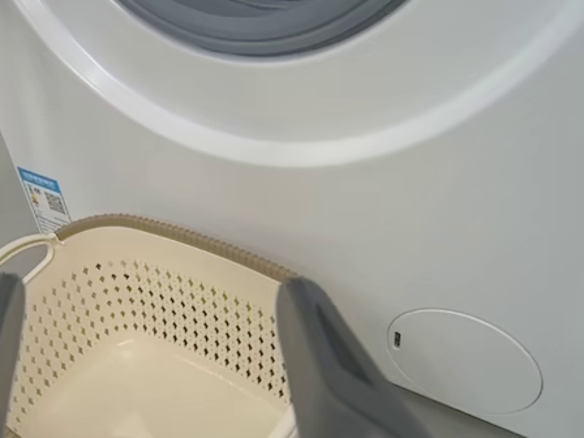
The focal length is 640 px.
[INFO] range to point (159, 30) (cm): 46
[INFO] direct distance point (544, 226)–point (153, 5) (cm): 29
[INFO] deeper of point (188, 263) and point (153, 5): point (188, 263)
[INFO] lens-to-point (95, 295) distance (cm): 59
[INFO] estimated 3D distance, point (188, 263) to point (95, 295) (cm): 11
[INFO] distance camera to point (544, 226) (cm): 40
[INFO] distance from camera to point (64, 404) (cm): 57
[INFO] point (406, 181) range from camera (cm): 43
